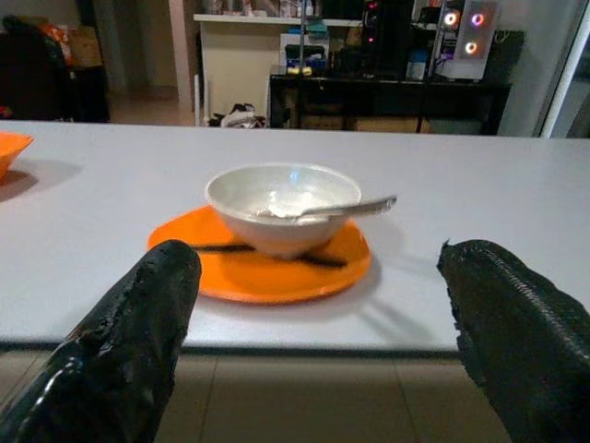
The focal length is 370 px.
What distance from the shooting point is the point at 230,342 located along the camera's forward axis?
0.918 feet

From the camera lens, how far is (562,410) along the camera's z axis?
0.06m

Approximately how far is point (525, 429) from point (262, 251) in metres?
0.30

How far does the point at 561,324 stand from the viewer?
0.211 ft

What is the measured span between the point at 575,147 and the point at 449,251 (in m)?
1.03

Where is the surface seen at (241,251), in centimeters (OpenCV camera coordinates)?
(-5.3, 3.3, 37.8)

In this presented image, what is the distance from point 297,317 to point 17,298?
247 mm

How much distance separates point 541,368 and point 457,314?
1.09 inches

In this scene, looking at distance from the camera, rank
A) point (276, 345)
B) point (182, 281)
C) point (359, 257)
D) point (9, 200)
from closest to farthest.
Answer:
point (182, 281) < point (276, 345) < point (359, 257) < point (9, 200)

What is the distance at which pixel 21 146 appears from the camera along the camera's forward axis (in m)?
0.53

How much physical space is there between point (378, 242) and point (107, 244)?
0.29 m

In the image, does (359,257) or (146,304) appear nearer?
(146,304)

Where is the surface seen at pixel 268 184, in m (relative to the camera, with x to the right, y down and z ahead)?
(-0.029, -0.038, 0.415)

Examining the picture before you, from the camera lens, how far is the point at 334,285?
32.9cm

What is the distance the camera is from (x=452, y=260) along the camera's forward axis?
97mm

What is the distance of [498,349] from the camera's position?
78mm

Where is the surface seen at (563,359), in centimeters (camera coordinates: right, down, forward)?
(4.5, 2.3, 6.2)

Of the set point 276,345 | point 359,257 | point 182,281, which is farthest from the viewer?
point 359,257

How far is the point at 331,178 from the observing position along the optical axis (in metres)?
0.41

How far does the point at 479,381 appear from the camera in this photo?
84 mm

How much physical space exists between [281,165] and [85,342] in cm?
36.5

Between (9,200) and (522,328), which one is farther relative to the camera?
(9,200)

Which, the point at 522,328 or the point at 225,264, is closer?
the point at 522,328
